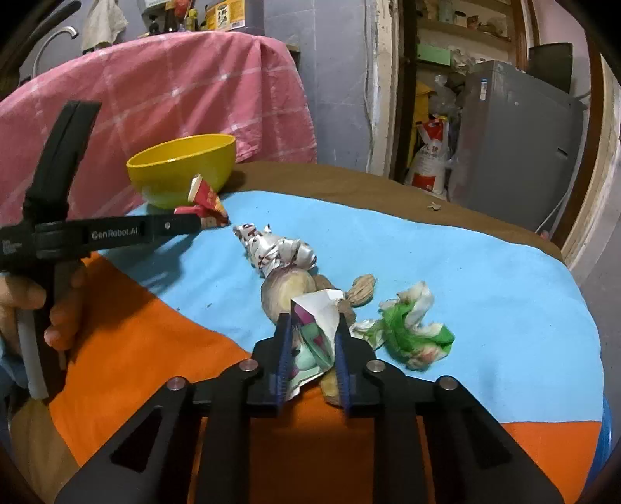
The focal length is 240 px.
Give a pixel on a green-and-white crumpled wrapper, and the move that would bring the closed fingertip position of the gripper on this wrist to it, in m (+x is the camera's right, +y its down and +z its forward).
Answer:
(411,333), offset (0.049, -0.001, -0.026)

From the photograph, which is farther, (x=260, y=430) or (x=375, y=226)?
(x=375, y=226)

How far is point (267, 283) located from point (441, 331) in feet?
0.344

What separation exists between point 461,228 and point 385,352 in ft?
0.415

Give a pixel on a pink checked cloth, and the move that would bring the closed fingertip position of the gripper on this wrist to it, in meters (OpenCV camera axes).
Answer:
[174,97], offset (-0.200, -0.278, 0.124)

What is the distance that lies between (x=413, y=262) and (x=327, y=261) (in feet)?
0.207

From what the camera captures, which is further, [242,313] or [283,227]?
[283,227]

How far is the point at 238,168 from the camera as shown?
320 millimetres

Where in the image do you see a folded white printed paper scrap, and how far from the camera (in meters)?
(320, 304), 0.110 meters

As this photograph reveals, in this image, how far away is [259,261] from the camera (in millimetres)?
156

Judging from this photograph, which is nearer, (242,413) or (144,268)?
(242,413)

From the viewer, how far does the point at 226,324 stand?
0.134m

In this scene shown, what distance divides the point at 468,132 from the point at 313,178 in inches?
43.25

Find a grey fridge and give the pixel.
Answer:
(516,140)

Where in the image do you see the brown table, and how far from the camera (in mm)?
(342,178), 251 mm

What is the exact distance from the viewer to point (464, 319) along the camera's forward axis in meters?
0.120

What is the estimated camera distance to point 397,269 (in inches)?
6.26

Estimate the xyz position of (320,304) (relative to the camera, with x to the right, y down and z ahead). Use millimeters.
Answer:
(6, 21, 111)

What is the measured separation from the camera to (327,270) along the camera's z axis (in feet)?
0.548

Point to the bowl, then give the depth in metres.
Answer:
(182, 170), 0.195 metres

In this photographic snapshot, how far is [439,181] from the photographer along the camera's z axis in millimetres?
1295

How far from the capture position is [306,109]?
49.7cm

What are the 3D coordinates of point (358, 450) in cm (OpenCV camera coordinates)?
(2.1, 8.1, 7.5)
